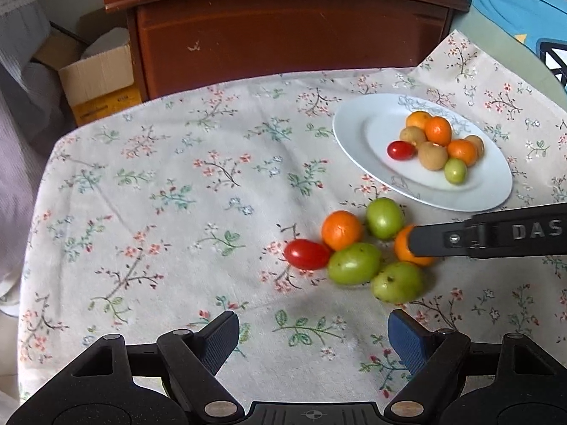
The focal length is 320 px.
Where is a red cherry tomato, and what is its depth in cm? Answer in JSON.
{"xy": [303, 254], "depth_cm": 21.0}
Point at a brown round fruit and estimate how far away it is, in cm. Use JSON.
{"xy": [433, 157], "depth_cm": 28.1}
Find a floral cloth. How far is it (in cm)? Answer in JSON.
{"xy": [168, 209], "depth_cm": 24.4}
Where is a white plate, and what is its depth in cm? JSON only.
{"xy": [369, 121], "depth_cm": 33.9}
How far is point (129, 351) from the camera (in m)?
0.09
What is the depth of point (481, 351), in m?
0.09
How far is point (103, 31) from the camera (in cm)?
48.1
